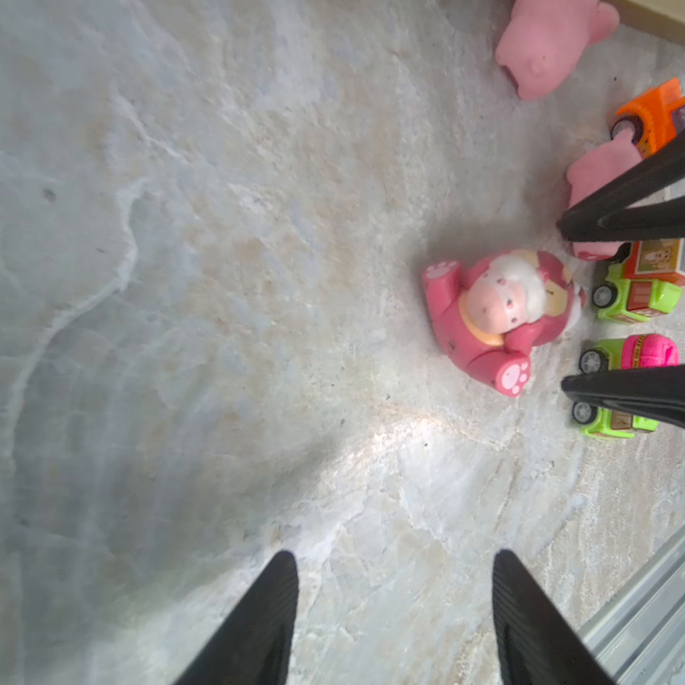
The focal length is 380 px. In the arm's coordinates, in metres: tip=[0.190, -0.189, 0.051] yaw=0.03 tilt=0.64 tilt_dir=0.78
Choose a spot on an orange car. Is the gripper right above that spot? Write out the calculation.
Orange car: at (660, 112)
Where the gripper would land: (329, 502)
Gap right in the image ~ 0.156 m
Gap up in the image ~ 0.151 m
Image right, in the arm's axes = (cos(yaw), sin(yaw)) = (cos(0.03), sin(0.03)) = (1.000, 0.030)
Image up, in the arm's axes = (-sin(yaw), cos(yaw)) = (-0.030, 1.000)
Move = gap right * image right + gap up * image up = 0.156 * (1.000, 0.030) + 0.151 * (-0.030, 1.000) = (0.151, 0.156) m
Target = tip + move = (0.190, -0.189) + (0.151, 0.156) = (0.341, -0.033) m
Length of the move = sqrt(0.151**2 + 0.156**2) = 0.217 m
Lined up (within 0.02 m)? 0.217 >= 0.02, so no
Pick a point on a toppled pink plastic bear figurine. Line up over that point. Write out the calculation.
Toppled pink plastic bear figurine: at (546, 39)
Where the gripper would land: (329, 502)
Gap right in the image ~ 0.073 m
Gap up in the image ~ 0.153 m
Image right, in the arm's axes = (cos(yaw), sin(yaw)) = (cos(0.03), sin(0.03)) = (1.000, 0.030)
Image up, in the arm's axes = (-sin(yaw), cos(yaw)) = (-0.030, 1.000)
Move = gap right * image right + gap up * image up = 0.073 * (1.000, 0.030) + 0.153 * (-0.030, 1.000) = (0.068, 0.155) m
Target = tip + move = (0.190, -0.189) + (0.068, 0.155) = (0.258, -0.034) m
Length of the move = sqrt(0.068**2 + 0.155**2) = 0.169 m
Lined up before the move (within 0.02 m)? 0.169 >= 0.02, so no
